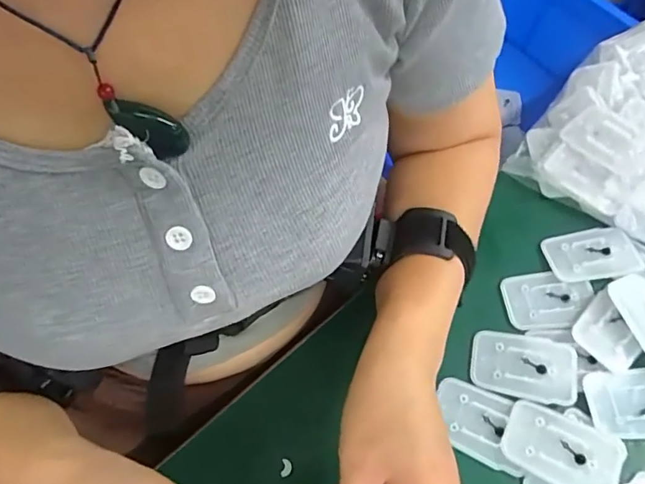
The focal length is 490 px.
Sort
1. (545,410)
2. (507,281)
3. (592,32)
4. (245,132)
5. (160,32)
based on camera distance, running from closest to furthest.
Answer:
(160,32), (245,132), (545,410), (507,281), (592,32)

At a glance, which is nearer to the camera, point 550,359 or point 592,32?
point 550,359

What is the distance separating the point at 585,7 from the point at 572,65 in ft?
0.26

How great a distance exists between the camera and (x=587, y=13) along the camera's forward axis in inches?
28.28

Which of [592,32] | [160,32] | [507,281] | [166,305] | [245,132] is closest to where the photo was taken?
[160,32]

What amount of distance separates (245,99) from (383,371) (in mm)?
147

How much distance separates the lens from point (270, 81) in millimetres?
201

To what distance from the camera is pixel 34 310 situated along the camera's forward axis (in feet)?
0.72

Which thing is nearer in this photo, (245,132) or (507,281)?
(245,132)

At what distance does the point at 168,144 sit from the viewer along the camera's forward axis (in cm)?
19.6

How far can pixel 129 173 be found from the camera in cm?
20.3

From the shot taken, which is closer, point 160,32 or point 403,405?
point 160,32

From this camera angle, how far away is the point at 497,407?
13.19 inches

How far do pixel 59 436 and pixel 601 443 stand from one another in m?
0.33

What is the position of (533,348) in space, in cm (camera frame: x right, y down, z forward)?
(15.1, 7.6, 35.4)

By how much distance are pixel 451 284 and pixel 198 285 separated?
0.494ft

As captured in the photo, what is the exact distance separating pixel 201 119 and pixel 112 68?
38 millimetres

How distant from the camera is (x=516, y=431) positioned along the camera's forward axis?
0.33 metres

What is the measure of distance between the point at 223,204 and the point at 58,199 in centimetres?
6.6

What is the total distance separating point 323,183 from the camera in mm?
239

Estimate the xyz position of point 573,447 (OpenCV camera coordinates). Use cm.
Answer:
(16.1, 13.2, 31.7)

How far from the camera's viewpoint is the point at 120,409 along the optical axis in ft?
1.27

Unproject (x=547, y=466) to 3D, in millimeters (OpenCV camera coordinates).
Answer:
(143, 142, 312)
